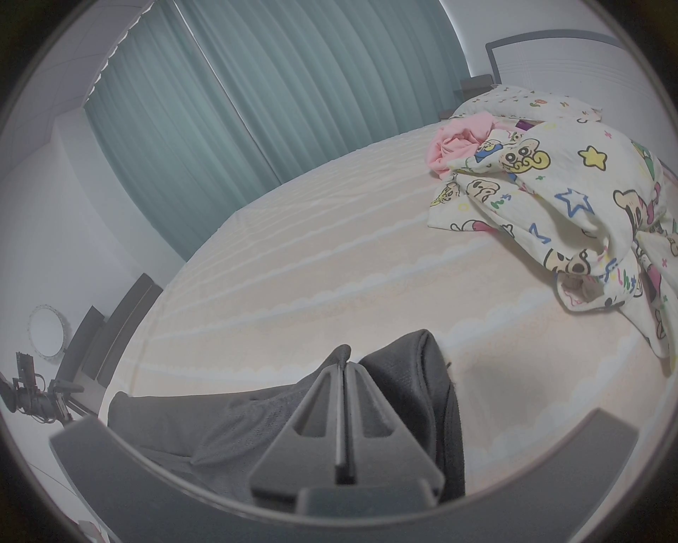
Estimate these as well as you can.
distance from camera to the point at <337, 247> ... 250 mm
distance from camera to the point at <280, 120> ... 1047 mm
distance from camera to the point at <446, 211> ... 188 mm
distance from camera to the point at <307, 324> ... 175 mm
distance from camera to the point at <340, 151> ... 1212 mm
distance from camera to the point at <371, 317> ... 152 mm
